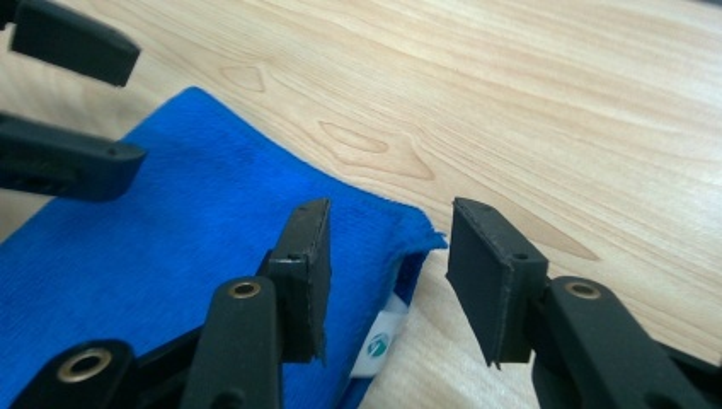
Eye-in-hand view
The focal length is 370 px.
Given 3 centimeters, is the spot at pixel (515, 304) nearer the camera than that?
no
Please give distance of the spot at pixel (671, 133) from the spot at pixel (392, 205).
around 13.9 centimeters
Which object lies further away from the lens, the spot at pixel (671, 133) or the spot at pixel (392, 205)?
the spot at pixel (671, 133)
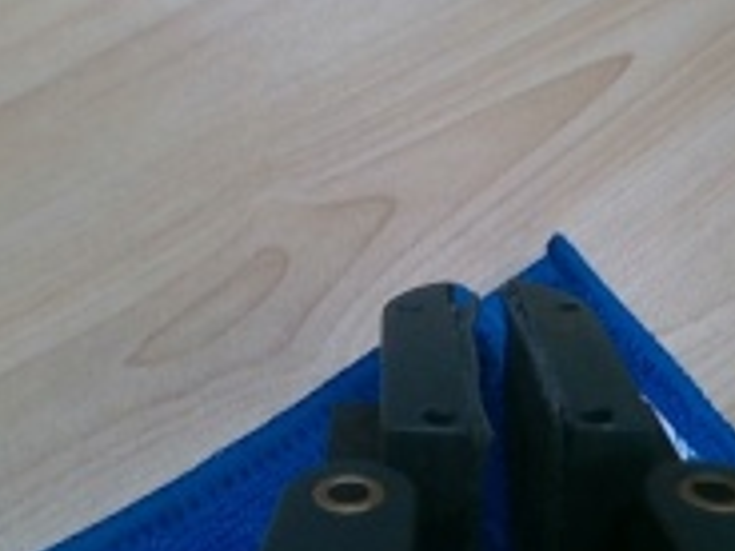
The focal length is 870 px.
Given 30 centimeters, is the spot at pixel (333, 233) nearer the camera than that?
yes
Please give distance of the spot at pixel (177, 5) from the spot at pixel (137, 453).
around 10.3 centimeters
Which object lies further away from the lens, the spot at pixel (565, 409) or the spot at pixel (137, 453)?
the spot at pixel (137, 453)
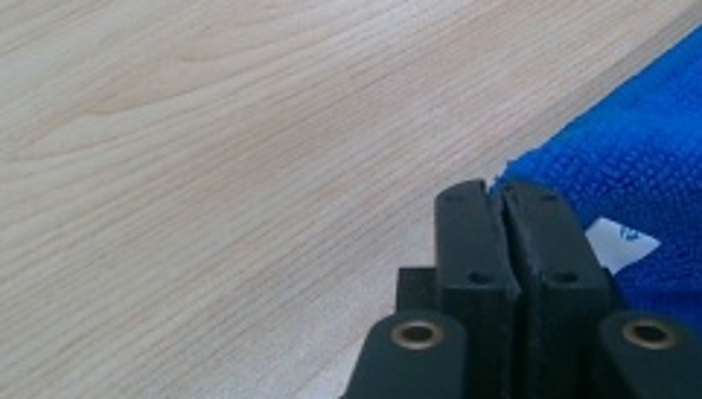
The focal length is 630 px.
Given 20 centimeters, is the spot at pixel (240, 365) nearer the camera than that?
yes
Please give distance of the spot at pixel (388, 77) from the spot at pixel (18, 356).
around 11.6 centimeters
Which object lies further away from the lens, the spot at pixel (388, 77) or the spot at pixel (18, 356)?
the spot at pixel (388, 77)
